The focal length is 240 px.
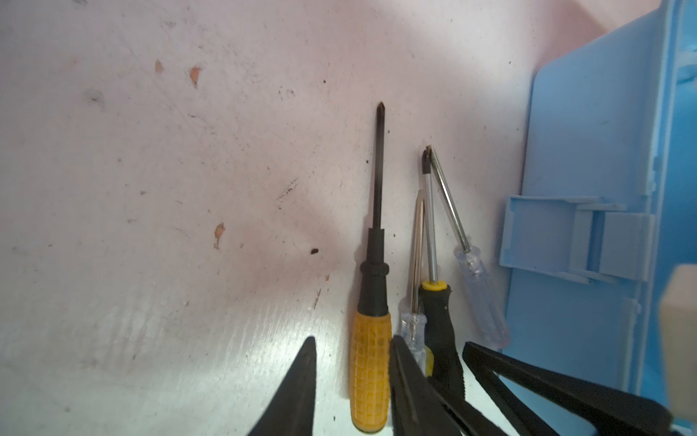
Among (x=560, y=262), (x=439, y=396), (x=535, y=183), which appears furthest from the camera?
(x=535, y=183)

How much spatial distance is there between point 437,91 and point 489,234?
102 mm

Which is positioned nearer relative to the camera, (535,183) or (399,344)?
(399,344)

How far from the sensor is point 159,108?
99 mm

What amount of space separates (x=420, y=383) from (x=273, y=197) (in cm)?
9.2

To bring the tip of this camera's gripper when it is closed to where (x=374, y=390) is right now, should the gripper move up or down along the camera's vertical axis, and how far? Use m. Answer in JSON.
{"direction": "down", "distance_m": 0.031}

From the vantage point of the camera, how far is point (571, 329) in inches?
5.82

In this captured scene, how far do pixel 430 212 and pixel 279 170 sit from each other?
3.75 inches

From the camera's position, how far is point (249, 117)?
0.112 metres

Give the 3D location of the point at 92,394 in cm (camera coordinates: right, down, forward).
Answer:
(-10.1, 6.5, 9.5)

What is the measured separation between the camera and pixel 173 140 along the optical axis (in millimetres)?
101

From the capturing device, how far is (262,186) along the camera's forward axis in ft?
0.380

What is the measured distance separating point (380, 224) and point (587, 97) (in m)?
0.153

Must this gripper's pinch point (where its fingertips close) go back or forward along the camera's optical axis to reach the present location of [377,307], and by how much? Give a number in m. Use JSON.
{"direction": "forward", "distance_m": 0.033}

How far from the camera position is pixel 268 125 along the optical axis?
0.379ft

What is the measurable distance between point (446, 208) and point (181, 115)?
0.152 meters

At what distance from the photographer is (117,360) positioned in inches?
3.82

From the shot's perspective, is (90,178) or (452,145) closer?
(90,178)

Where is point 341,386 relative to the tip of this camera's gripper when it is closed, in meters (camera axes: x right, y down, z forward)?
(-0.005, 0.040, 0.043)

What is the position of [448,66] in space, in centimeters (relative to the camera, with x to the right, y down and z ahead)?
(6.3, -8.9, 15.7)

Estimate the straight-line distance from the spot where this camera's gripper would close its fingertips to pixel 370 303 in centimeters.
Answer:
3.6

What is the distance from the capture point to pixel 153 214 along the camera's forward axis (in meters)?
0.099

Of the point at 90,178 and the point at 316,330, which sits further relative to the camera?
the point at 316,330

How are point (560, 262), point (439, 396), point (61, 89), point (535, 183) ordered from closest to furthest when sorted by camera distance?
point (61, 89) < point (439, 396) < point (560, 262) < point (535, 183)

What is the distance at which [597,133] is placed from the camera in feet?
0.483

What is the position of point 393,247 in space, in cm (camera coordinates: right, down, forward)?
(2.6, 1.9, 14.8)

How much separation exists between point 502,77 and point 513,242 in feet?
0.370
